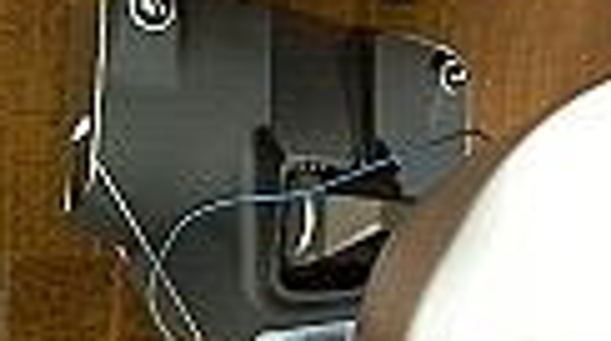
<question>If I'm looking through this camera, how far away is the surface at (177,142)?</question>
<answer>544 mm</answer>
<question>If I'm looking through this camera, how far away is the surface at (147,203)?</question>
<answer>521 mm</answer>
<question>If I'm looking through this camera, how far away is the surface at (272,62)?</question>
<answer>668 mm</answer>
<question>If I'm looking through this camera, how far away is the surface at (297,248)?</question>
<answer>559 mm</answer>
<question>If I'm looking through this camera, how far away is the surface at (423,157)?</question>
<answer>775 mm</answer>
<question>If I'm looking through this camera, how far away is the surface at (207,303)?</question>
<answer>555 mm</answer>
